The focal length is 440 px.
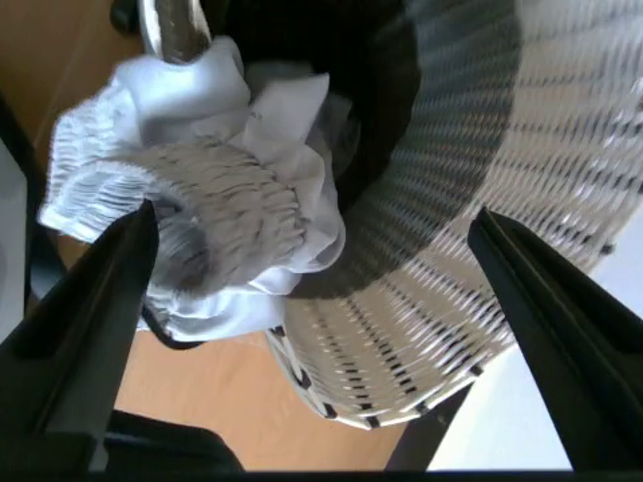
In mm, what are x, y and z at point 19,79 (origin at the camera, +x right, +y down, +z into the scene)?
(-384, -206, 521)

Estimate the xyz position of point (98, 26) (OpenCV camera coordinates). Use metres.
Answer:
(-0.285, -0.275, 0.532)

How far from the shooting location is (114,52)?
21.31 inches

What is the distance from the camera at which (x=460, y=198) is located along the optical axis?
0.437 metres

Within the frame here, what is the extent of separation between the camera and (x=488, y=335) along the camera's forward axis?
0.331m

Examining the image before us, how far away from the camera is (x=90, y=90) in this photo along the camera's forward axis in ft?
1.784

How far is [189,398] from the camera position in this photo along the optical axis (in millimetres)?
659

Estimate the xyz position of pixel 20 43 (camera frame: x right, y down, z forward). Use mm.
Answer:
(-383, -253, 521)

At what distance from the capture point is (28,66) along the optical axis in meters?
0.525

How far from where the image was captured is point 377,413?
0.312 meters

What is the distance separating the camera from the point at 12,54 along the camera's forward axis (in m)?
0.519

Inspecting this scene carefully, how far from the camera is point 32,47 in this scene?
52.7 cm
